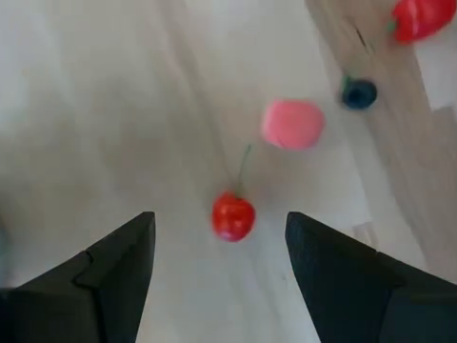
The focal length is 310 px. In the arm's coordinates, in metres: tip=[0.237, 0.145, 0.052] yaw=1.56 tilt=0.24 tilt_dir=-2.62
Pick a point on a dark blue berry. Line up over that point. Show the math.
Dark blue berry: pixel (358, 92)
Where the gripper would land: (232, 195)
Gap right in the image ≈ 0.062 m
Gap up in the image ≈ 0.053 m
Image right, in the arm's axes = (cos(yaw), sin(yaw)) = (cos(1.56), sin(1.56)) = (0.011, 1.000)
Image up, in the arm's axes = (-sin(yaw), cos(yaw)) = (-1.000, 0.011)
Move = gap right * image right + gap up * image up = 0.062 * (0.011, 1.000) + 0.053 * (-1.000, 0.011) = (-0.052, 0.063) m
Goal = tip + move = (0.237, 0.145) + (-0.052, 0.063) = (0.185, 0.208) m
Length of the move = sqrt((-0.052)^2 + 0.063^2) = 0.082 m
Lined up before moving (within 0.02 m)? 0.082 >= 0.02, so no
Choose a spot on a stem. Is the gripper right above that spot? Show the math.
Stem: pixel (243, 168)
Where the gripper would land: (232, 195)
Gap right in the image ≈ 0.006 m
Gap up in the image ≈ 0.014 m
Image right, in the arm's axes = (cos(yaw), sin(yaw)) = (cos(1.56), sin(1.56)) = (0.011, 1.000)
Image up, in the arm's axes = (-sin(yaw), cos(yaw)) = (-1.000, 0.011)
Move = gap right * image right + gap up * image up = 0.006 * (0.011, 1.000) + 0.014 * (-1.000, 0.011) = (-0.014, 0.006) m
Goal = tip + move = (0.237, 0.145) + (-0.014, 0.006) = (0.223, 0.151) m
Length of the move = sqrt((-0.014)^2 + 0.006^2) = 0.015 m
Lined up (within 0.02 m)? 0.015 < 0.02, so yes
